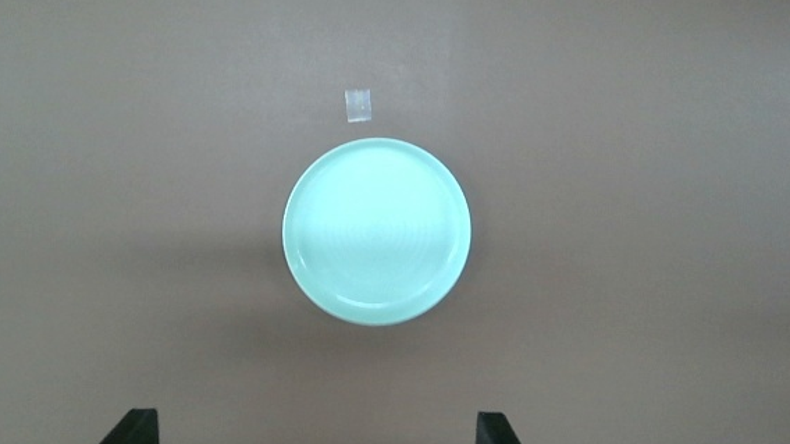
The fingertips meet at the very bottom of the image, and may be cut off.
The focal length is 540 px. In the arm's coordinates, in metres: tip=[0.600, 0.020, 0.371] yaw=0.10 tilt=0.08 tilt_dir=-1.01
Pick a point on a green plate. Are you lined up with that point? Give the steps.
Green plate: at (374, 234)
Spot straight below the gripper: (329, 222)
Offset right in the image ≈ 0.045 m
Offset up in the image ≈ -0.014 m
Image right, in the arm's axes = (cos(yaw), sin(yaw)) = (cos(0.10), sin(0.10)) = (0.995, 0.100)
Image up, in the arm's axes = (-sin(yaw), cos(yaw)) = (-0.100, 0.995)
Move = offset right * image right + offset up * image up = 0.045 * (0.995, 0.100) + (-0.014) * (-0.100, 0.995) = (0.046, -0.009) m
Target = tip + move = (0.600, 0.020) + (0.046, -0.009) = (0.646, 0.011) m
Distance to move = sqrt(0.046^2 + (-0.009)^2) = 0.047 m
Lined up (within 0.02 m)? 0.047 >= 0.02, so no
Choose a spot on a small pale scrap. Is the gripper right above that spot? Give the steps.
Small pale scrap: at (356, 96)
Spot straight below the gripper: (329, 222)
Offset right in the image ≈ 0.029 m
Offset up in the image ≈ 0.122 m
Image right, in the arm's axes = (cos(yaw), sin(yaw)) = (cos(0.10), sin(0.10)) = (0.995, 0.100)
Image up, in the arm's axes = (-sin(yaw), cos(yaw)) = (-0.100, 0.995)
Move = offset right * image right + offset up * image up = 0.029 * (0.995, 0.100) + 0.122 * (-0.100, 0.995) = (0.017, 0.124) m
Target = tip + move = (0.600, 0.020) + (0.017, 0.124) = (0.617, 0.144) m
Distance to move = sqrt(0.017^2 + 0.124^2) = 0.125 m
Lined up (within 0.02 m)? 0.125 >= 0.02, so no
